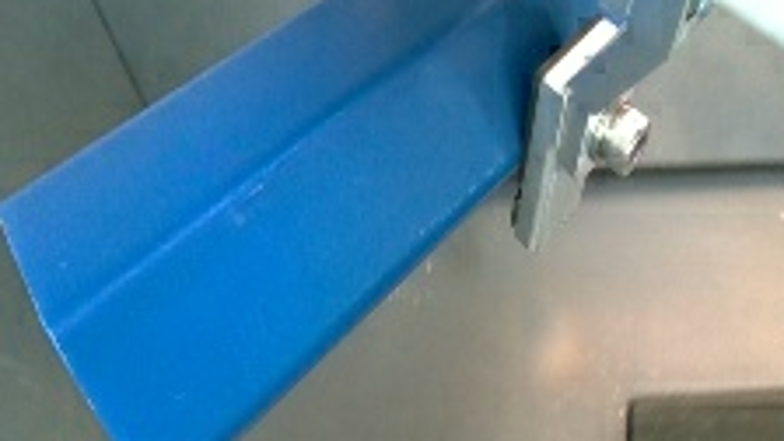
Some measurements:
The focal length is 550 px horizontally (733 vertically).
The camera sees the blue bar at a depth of 9.4 cm.
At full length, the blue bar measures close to 11.3 cm.
